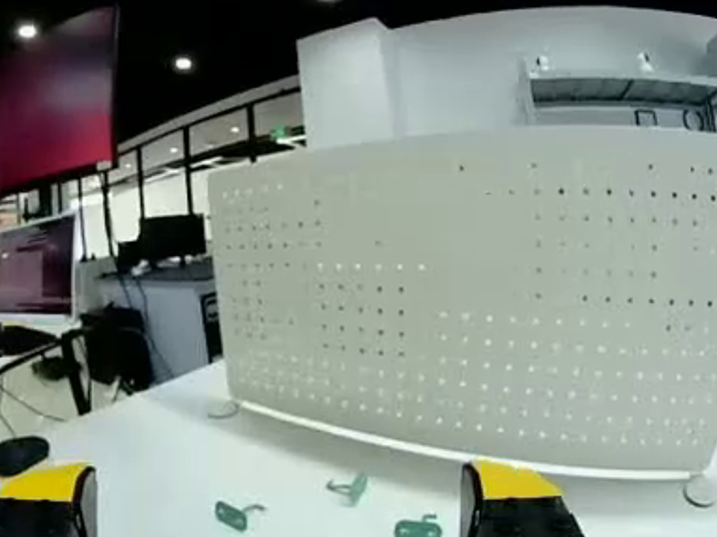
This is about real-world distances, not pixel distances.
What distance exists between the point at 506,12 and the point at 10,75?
3.072 metres

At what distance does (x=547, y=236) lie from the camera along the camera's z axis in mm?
367

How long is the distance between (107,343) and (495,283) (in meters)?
2.631

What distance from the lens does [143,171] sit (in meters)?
4.600

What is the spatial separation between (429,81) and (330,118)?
820mm

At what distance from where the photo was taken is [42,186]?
58.5 cm

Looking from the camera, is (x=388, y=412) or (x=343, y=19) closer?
(x=388, y=412)

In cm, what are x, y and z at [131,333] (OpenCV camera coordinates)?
(-148.8, 43.6, 229.2)

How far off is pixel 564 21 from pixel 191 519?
3316mm

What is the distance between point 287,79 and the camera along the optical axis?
379.3cm

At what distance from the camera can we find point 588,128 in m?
0.330

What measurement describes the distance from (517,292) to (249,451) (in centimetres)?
37.5

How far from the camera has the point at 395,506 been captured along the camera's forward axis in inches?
14.06

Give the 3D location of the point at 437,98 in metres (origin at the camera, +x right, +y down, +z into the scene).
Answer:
(0.630, -1.258, 2.737)

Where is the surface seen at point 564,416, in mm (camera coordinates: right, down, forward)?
(236, 156, 375)

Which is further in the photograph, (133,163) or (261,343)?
(133,163)

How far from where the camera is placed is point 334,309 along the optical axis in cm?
49.0

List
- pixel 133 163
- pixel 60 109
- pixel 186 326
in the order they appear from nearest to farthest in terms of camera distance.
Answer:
pixel 60 109
pixel 186 326
pixel 133 163

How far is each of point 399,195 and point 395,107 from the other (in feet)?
8.444

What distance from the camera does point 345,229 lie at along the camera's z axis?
46.8 cm

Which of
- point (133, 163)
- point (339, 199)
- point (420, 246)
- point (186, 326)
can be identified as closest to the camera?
point (420, 246)

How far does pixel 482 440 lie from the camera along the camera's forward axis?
42.2 centimetres

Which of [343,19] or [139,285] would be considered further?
[343,19]
